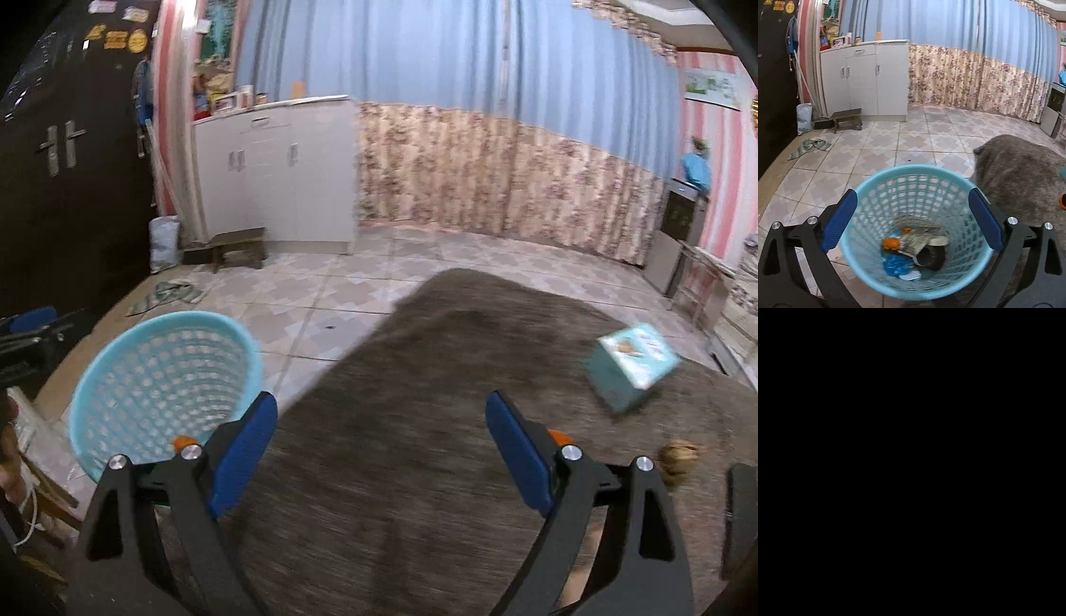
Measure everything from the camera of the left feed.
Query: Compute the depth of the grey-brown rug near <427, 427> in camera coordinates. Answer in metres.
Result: Approximately 0.214 m
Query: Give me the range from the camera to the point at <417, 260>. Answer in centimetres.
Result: Approximately 170.2 cm
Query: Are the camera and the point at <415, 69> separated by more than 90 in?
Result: No
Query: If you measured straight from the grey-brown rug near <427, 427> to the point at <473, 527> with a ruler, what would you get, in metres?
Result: Approximately 0.088 m
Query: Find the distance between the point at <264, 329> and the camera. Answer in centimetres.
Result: Approximately 110.5 cm
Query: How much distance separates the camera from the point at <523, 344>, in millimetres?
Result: Approximately 292 mm
